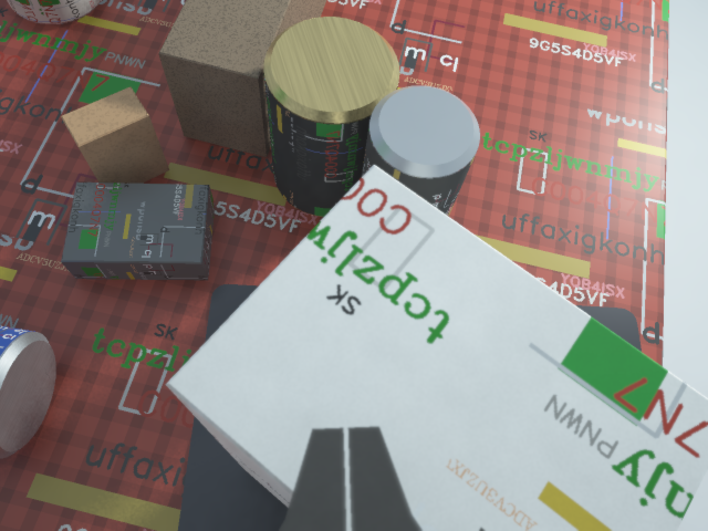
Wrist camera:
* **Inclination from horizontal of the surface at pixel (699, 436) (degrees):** 0°
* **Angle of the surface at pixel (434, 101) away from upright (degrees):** 90°
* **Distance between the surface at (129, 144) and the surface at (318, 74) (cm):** 13.3 cm
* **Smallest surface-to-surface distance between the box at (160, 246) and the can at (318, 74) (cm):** 4.3 cm
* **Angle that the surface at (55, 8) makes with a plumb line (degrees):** 0°
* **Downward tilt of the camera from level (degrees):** 66°
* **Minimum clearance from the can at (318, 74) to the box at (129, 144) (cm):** 7.1 cm
